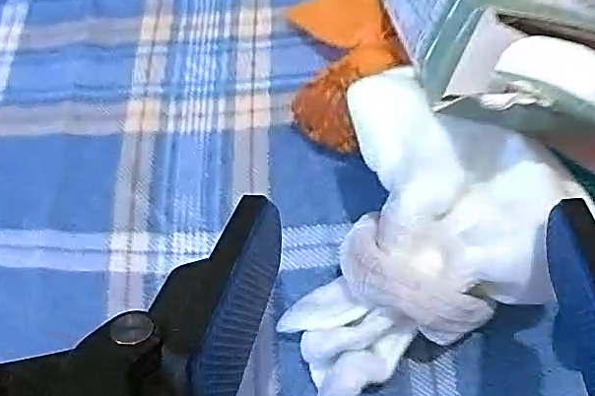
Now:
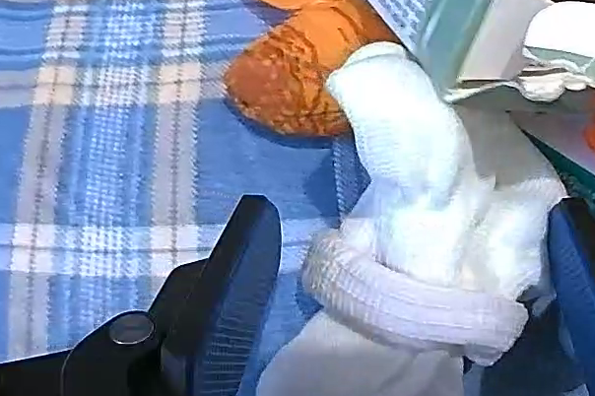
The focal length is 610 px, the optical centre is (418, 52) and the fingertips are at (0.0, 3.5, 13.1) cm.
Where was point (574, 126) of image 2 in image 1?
[587, 138]
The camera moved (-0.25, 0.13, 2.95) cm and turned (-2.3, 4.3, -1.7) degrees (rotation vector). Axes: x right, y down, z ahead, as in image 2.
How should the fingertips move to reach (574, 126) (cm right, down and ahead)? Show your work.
In image 1: (587, 138)
Lens distortion: small
With the camera's turn undone = (587, 138) rotated by (2.3, -4.3, 1.7) degrees = (536, 116)
Shift in x = 536 - 574 = -38 px
Pixels from centre = 536 - 418 = 118 px
Depth = (focal length * move right - pixels from centre * move ahead) / shift = (610 * (-0.25) - 118 * 2.95) / (-38) = (-152.5 - 348.1) / (-38) = -500.6 / (-38) = 13.2 cm
Right of the camera ~ 3.5 cm
Down from the camera ~ 1.7 cm
Offset = (right, down, depth) - fingertips = (3.5, 1.7, 13.2) - (0.0, 3.5, 13.1) = (3.5, -1.8, 0.1) cm
Would closing now pinch that exact spot? maybe
